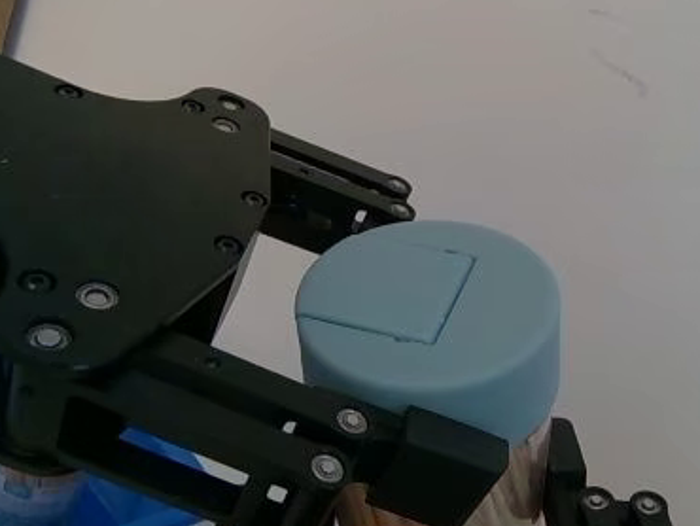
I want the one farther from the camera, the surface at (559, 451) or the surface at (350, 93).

The surface at (350, 93)

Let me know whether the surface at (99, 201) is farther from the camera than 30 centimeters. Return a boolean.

False

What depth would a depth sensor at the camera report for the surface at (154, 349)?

11.1 centimeters

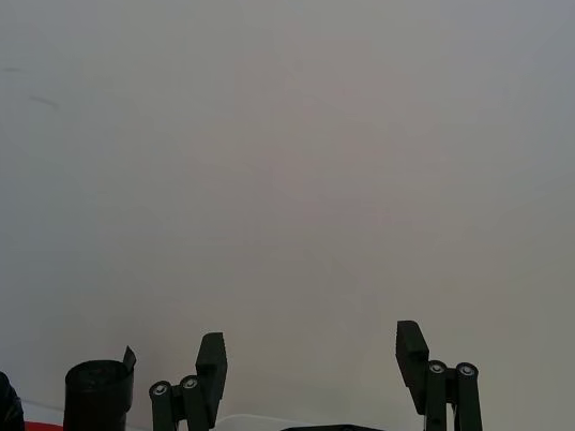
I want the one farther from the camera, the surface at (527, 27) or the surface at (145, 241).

The surface at (145, 241)

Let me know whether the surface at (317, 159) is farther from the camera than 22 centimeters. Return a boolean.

True

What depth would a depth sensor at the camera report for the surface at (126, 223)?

42.2 centimeters

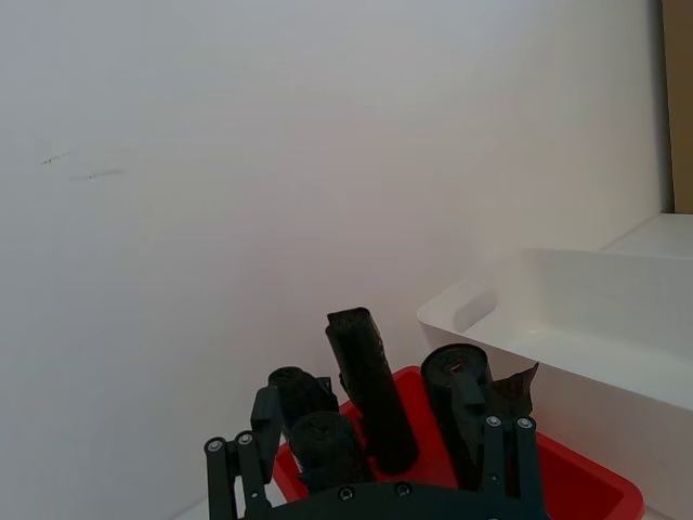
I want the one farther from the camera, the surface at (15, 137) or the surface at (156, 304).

The surface at (156, 304)

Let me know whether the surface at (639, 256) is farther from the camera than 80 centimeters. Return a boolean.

False

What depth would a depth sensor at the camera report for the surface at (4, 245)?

35.4 centimeters

